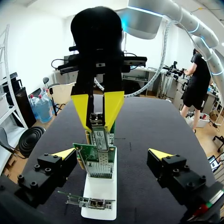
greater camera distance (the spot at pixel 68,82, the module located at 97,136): spot at pixel 68,82
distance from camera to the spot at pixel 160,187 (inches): 7.2
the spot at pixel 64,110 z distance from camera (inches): 18.9
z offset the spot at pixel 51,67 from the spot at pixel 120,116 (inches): 68.1
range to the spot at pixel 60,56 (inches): 95.6
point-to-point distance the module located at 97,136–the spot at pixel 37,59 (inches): 103.0
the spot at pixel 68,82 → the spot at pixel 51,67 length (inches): 31.1
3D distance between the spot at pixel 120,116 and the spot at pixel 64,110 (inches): 11.7
